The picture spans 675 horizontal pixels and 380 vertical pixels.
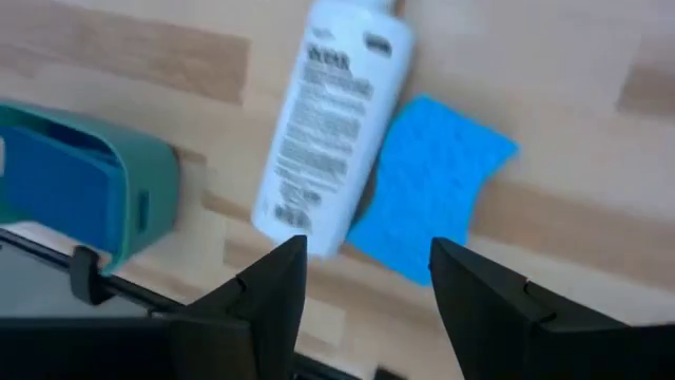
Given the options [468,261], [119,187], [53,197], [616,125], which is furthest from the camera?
[53,197]

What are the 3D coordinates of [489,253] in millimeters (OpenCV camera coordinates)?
(99, 40, 223)

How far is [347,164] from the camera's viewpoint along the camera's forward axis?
0.205 meters

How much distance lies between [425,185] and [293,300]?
0.461 ft

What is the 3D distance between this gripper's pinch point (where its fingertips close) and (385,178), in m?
0.109

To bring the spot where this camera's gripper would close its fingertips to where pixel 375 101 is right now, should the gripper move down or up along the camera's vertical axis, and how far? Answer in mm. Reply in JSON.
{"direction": "up", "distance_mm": 70}

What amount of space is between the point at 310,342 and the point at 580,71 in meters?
0.262

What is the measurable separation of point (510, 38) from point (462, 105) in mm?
44

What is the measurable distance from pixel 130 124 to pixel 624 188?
35.5cm

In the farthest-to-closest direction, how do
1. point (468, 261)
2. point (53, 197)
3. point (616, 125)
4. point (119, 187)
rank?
point (53, 197) → point (119, 187) → point (616, 125) → point (468, 261)

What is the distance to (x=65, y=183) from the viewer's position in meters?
0.261

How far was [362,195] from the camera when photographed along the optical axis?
22.9 centimetres

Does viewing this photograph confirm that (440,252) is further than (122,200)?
No

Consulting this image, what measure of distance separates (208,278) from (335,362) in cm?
12.9

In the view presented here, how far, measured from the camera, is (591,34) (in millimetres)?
182

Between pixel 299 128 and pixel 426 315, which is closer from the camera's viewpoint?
pixel 299 128

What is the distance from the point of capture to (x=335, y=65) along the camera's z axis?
0.193 meters

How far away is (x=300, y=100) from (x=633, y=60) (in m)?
0.182

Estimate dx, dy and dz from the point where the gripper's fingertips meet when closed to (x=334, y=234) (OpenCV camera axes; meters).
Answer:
(-0.012, 0.009, 0.111)

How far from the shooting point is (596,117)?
19.0 cm

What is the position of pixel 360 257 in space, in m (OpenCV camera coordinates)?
(0.016, 0.047, 0.251)

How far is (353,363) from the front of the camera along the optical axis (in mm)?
272

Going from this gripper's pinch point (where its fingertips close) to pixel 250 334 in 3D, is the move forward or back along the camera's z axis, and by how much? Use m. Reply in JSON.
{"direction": "back", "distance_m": 0.051}

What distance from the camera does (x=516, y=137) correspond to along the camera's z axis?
0.204m

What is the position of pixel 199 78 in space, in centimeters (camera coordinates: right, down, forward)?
(-10.4, -8.6, 25.8)

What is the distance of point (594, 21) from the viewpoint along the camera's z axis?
18.1 cm

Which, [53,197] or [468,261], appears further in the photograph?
[53,197]
